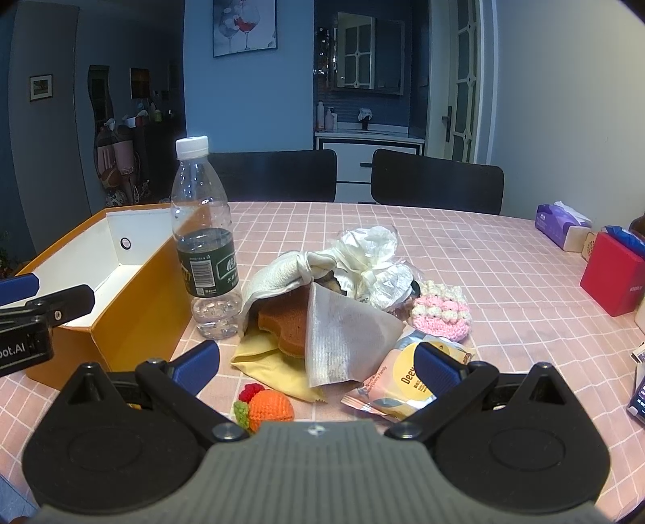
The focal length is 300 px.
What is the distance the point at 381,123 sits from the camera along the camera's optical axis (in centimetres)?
223.7

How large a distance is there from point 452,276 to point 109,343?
46.3 cm

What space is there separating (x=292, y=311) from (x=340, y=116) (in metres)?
2.322

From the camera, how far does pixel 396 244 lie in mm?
362

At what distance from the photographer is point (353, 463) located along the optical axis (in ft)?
0.157

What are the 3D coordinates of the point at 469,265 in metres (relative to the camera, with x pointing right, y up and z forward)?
(0.257, 0.009, 0.483)

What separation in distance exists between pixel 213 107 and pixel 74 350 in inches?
77.89

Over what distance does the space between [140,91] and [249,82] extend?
184.7cm

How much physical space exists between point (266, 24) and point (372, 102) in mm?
1082

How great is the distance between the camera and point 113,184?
2.195 metres

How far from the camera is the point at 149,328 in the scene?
26.1 cm

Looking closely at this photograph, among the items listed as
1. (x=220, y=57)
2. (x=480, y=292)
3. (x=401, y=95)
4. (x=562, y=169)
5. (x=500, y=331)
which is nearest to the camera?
(x=500, y=331)

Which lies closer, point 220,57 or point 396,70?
point 220,57

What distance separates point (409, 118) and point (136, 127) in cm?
251.4

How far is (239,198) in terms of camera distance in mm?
795

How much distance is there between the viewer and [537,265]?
0.489 meters

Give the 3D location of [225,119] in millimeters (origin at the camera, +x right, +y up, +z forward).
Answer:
(-637, 1004, 1746)

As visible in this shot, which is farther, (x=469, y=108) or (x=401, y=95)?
(x=401, y=95)

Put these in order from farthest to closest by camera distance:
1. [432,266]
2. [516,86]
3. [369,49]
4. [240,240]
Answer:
[369,49], [516,86], [240,240], [432,266]

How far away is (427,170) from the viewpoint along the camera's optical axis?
30.19 inches

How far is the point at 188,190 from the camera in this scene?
24.6cm

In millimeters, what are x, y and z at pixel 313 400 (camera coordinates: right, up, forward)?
(-8, -116, 254)

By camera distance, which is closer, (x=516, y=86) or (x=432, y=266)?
(x=432, y=266)
